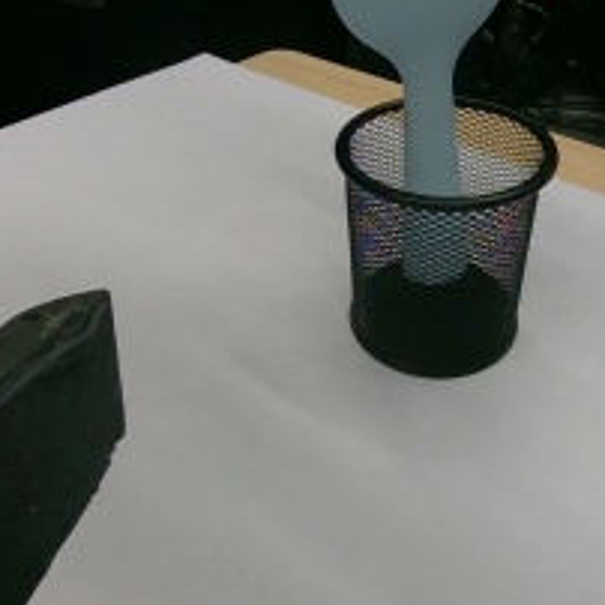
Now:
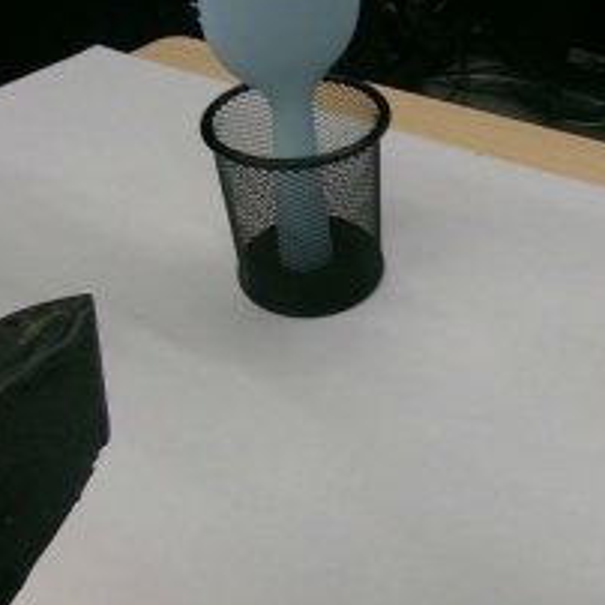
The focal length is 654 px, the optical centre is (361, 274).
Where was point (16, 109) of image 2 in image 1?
[122, 114]
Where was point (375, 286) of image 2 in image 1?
[507, 349]
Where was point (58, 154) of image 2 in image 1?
[161, 165]
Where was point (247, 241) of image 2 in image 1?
[366, 280]
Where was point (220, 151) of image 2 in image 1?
[359, 183]
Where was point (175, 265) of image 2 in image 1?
[279, 299]
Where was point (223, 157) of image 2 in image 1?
[360, 190]
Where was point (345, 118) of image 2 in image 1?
[499, 157]
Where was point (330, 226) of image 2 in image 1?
[464, 275]
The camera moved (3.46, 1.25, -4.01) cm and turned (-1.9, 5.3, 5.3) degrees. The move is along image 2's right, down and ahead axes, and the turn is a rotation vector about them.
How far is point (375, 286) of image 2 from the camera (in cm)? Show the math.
In image 1: (507, 349)
Lens distortion: small
Corrected for the turn = (507, 349) rotated by (1.9, -5.3, -5.3) degrees = (449, 315)
Disparity in x = 449 - 375 = 74 px
Pixels from centre = 449 - 361 = 88 px
Depth = (focal length · move right - pixels from centre · move ahead) / disparity = (654 · 3.46 - 88 · (-4.01)) / 74 = (2262.84 - (-352.88)) / 74 = 2615.72 / 74 = 35.3 cm
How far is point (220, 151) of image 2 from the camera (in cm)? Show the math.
In image 1: (359, 183)
Lens distortion: small
Corrected for the turn = (359, 183) rotated by (1.9, -5.3, -5.3) degrees = (289, 164)
Disparity in x = 289 - 220 = 69 px
Pixels from centre = 289 - 361 = -72 px
Depth = (focal length · move right - pixels from centre · move ahead) / disparity = (654 · 3.46 - (-72) · (-4.01)) / 69 = (2262.84 - 288.72) / 69 = 1974.12 / 69 = 28.6 cm
